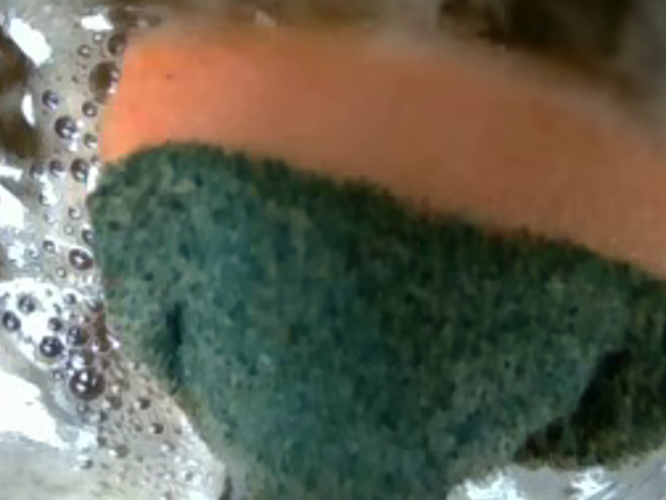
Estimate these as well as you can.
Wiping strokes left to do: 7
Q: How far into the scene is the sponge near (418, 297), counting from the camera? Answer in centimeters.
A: 6.9
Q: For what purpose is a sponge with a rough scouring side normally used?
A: It is normally used for scrubbing and cleaning dishes or other surfaces.
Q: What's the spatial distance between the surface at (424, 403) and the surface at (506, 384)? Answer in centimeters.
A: 0.7
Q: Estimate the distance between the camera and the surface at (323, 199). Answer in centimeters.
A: 6.9
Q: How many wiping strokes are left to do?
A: 7 wiping strokes
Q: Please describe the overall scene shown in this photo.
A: A close-up view shows a sponge with an orange layer and a rough dark green layer. It rests against a wet, shiny surface, with soapy-looking bubbles gathered along the left side. The background at the top is dark brown and blurry.
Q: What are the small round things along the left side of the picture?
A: Bubbles in liquid
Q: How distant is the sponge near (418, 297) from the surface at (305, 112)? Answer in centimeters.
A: 1.8
